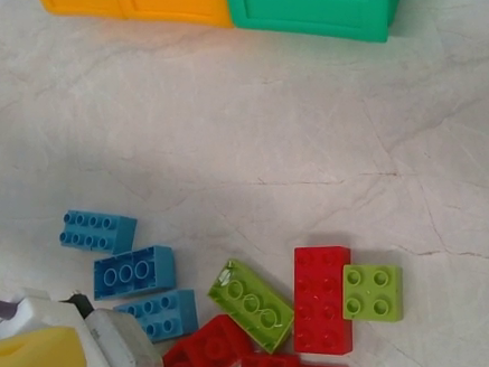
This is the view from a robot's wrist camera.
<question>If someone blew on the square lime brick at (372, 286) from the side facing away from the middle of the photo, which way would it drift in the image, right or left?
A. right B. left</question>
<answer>B.</answer>
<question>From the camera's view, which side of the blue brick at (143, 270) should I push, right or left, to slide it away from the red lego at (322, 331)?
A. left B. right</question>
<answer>B.</answer>
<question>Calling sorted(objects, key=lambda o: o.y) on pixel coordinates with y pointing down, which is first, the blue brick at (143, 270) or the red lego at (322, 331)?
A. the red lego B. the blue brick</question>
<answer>B.</answer>
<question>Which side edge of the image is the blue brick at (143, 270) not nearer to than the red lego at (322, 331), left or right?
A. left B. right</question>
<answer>B.</answer>
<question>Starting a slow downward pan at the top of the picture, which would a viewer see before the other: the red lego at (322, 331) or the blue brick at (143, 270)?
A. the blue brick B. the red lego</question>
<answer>A.</answer>
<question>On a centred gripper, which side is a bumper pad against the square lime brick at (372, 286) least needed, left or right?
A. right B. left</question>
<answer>B.</answer>
